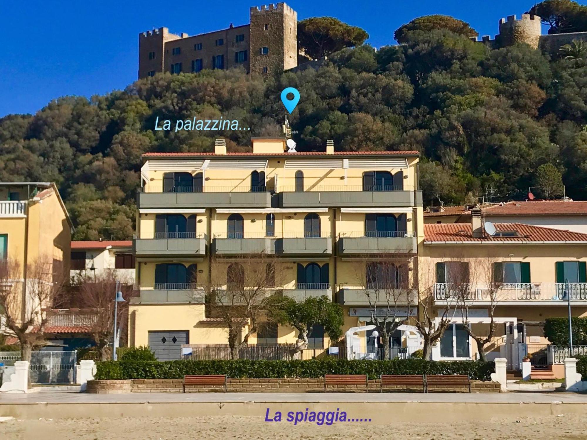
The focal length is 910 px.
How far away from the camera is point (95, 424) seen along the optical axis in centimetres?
2802

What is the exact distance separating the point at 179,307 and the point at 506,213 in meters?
20.6

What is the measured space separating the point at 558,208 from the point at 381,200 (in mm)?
12613

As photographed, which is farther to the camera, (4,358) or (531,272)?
(531,272)

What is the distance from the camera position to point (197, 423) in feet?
92.0

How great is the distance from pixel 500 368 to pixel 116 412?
14.6 m

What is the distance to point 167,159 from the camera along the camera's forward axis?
166ft

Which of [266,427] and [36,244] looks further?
[36,244]

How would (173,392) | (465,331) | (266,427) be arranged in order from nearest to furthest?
1. (266,427)
2. (173,392)
3. (465,331)

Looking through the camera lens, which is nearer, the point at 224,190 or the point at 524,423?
the point at 524,423

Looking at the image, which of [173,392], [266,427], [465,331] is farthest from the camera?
[465,331]

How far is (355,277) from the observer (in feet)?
157

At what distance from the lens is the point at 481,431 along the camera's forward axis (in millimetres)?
26891

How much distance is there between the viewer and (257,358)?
41531mm

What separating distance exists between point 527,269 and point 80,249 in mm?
28608

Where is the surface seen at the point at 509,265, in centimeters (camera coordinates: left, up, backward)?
(-1112, -235, -4684)

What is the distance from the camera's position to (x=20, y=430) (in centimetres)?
2747

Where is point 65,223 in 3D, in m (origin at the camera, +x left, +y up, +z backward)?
(13.67, -0.22, -54.41)

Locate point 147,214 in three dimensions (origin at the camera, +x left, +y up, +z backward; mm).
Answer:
(7931, 311, -49406)

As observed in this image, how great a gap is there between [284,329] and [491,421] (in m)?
20.0

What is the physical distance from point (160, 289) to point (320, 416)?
2132cm

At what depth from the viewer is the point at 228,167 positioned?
50.3 m

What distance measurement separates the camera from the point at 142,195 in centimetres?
4925
